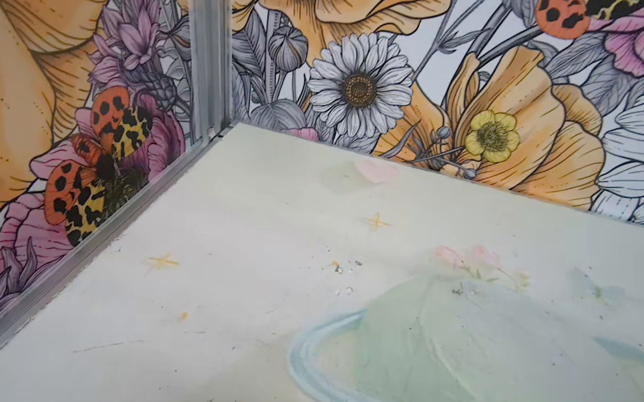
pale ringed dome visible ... True.
